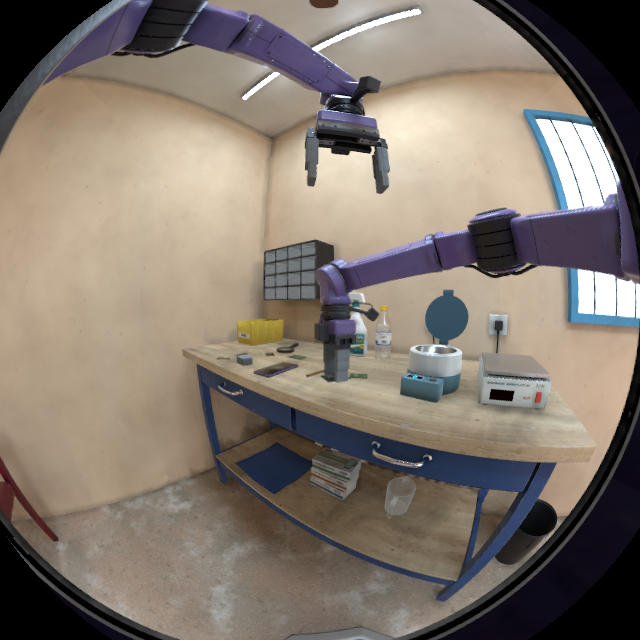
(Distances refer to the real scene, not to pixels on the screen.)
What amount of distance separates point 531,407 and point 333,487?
0.845 meters

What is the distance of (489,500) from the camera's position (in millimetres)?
701

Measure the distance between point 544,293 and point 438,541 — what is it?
1.050 meters

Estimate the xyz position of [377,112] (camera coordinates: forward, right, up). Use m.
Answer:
(0.943, 0.343, 1.237)

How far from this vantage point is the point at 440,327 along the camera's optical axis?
25.32 inches

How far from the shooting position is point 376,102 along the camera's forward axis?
0.932 metres

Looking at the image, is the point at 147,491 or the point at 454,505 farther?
the point at 147,491

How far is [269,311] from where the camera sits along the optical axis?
5.106ft

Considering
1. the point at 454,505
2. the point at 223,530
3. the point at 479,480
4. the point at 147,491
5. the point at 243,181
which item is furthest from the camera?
the point at 243,181

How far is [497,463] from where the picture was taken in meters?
0.303

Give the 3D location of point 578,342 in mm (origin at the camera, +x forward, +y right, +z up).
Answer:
(504, 1063, -92)

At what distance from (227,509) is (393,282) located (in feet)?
4.896

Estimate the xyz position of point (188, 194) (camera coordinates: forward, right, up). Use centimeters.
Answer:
(105.3, -77.0, 73.5)

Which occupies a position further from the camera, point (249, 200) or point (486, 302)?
point (249, 200)

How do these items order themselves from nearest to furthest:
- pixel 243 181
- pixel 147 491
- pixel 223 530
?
pixel 223 530, pixel 147 491, pixel 243 181

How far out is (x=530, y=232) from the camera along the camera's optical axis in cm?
17.3

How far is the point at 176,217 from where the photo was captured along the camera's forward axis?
1023mm

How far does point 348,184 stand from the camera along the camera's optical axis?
1.120 metres

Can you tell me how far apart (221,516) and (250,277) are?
149.1cm

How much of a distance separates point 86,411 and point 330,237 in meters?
1.617

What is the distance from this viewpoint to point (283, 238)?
1.438 m

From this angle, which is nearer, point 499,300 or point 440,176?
point 499,300

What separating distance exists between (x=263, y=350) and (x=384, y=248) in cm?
75.9
